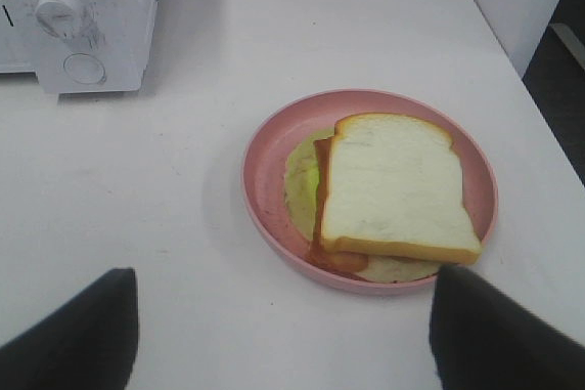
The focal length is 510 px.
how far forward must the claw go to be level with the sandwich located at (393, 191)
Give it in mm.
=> roughly 247mm
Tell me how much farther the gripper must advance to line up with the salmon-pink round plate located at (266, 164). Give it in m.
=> roughly 0.325m
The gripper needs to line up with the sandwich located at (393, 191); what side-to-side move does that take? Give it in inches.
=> right by 3.4in
